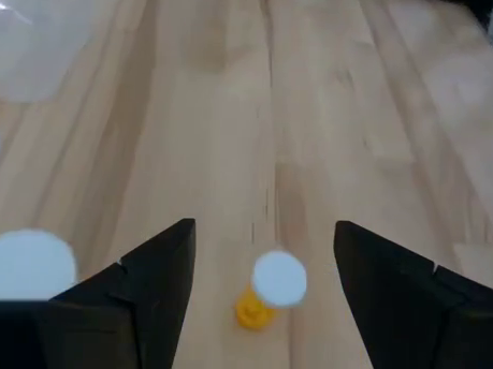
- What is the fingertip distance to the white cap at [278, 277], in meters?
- It's 0.063 meters.
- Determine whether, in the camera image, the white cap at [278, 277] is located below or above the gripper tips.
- In the camera image, the white cap at [278, 277] is below the gripper tips.
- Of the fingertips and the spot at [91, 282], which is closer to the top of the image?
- The fingertips are nearer the top of the image than the spot at [91, 282].
